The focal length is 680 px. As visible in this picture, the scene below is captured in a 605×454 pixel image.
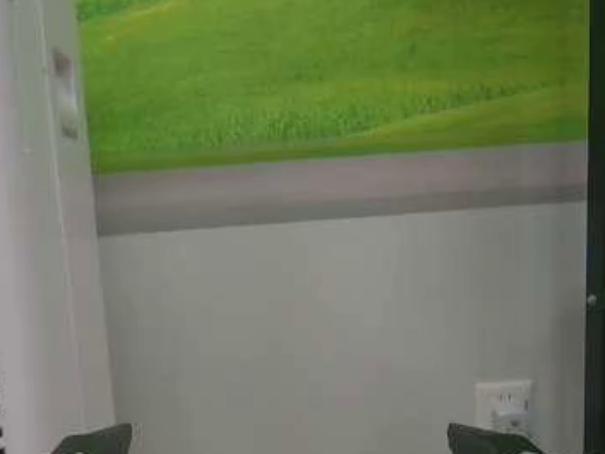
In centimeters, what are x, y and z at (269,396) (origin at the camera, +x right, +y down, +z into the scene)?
(-4.8, 25.0, 98.0)

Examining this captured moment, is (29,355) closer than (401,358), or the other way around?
(29,355)

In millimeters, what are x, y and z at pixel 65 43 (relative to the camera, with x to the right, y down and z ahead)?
(-215, -166, 612)

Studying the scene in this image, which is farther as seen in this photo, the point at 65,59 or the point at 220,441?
the point at 220,441

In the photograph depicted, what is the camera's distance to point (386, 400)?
99.7 cm

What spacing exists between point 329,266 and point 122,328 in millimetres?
312

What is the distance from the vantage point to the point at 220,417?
38.42 inches

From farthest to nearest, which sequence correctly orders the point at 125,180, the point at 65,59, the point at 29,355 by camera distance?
the point at 125,180, the point at 65,59, the point at 29,355

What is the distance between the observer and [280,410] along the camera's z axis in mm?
983

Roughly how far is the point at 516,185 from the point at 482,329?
0.213 metres

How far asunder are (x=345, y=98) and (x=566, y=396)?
1.814ft

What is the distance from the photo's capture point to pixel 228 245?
0.957 m

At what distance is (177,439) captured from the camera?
0.973 meters

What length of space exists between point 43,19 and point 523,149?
69.0 centimetres

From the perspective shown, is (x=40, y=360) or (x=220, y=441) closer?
(x=40, y=360)

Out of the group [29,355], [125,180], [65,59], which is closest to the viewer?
[29,355]

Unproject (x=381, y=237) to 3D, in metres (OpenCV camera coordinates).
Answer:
(0.111, 0.016, 0.977)

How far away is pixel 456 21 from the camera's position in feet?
3.159

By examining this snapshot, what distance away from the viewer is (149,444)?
38.15 inches

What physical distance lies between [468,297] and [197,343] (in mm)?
400

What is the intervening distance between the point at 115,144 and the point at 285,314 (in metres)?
0.338

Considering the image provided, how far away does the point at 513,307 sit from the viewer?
1004mm

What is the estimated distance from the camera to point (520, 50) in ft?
3.198
